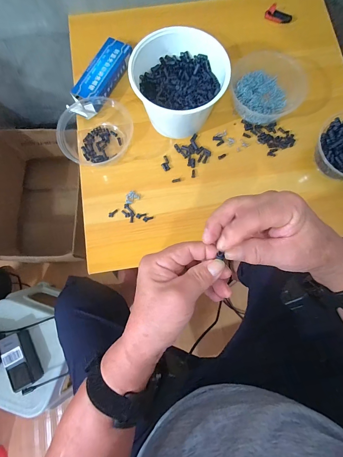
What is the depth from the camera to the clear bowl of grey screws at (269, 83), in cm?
49.0
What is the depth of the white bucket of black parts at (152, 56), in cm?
46.2
